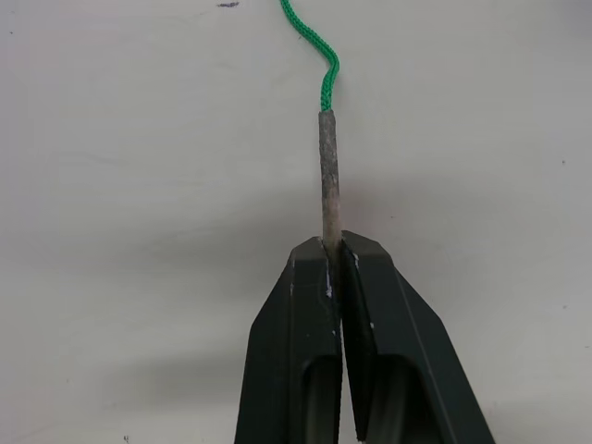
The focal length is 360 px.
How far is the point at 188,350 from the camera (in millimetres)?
108

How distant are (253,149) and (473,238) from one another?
71 millimetres

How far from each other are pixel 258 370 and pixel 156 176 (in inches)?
2.92

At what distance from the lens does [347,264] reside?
0.259 feet

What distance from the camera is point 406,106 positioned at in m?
0.109

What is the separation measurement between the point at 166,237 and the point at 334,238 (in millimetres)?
53

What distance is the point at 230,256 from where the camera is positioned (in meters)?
0.109

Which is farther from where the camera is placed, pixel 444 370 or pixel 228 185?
pixel 228 185

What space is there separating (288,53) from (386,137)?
42 mm

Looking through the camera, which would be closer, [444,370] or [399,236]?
[444,370]

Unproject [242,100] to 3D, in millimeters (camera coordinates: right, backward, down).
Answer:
(-17, -113, -37)

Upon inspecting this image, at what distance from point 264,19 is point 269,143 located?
0.043 m

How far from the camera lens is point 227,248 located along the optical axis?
110mm

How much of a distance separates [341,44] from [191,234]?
0.074m

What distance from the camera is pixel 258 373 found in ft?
0.198

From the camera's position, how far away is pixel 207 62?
11.6 cm

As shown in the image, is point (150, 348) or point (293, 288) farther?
point (150, 348)

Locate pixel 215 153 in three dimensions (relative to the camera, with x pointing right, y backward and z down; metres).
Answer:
(-0.025, -0.112, -0.020)

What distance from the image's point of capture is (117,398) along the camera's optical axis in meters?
0.107

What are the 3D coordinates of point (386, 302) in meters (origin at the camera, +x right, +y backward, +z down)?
(0.016, -0.066, 0.015)

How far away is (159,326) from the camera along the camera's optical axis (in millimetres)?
109
